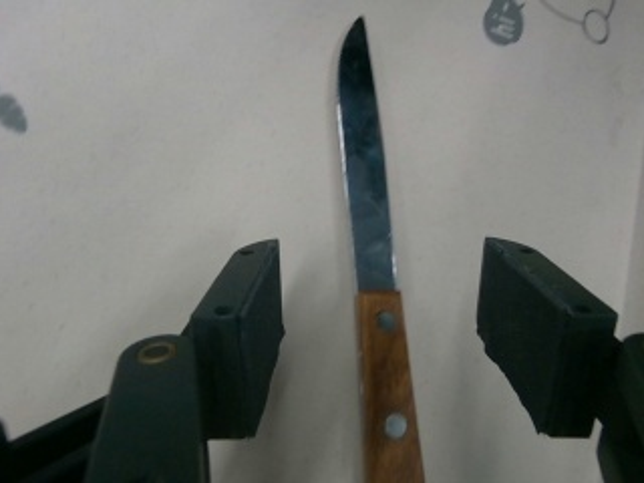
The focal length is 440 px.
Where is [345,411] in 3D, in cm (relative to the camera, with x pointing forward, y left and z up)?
(12.4, -0.7, -4.8)

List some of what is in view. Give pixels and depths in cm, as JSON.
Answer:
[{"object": "knife", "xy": [373, 232], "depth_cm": 14.0}]

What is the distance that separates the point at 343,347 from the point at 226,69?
0.10 metres

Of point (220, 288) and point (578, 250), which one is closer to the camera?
point (220, 288)

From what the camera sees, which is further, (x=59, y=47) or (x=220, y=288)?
(x=59, y=47)

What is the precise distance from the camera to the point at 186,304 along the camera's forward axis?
0.415ft

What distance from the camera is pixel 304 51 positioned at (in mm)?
165

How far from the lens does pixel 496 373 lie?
134 millimetres

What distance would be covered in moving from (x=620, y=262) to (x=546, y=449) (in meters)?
0.08

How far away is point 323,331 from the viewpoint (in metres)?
0.13

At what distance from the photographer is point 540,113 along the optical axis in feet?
0.58

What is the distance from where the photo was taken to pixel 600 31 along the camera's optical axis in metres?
0.20

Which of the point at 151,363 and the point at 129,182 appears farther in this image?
the point at 129,182

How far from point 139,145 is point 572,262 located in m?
0.15

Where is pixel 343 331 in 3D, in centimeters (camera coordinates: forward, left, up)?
(13.1, -0.7, -2.7)

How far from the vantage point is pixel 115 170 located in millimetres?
137

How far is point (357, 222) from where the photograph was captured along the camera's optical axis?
14.1 centimetres

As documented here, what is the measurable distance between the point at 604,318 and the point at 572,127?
0.14 m
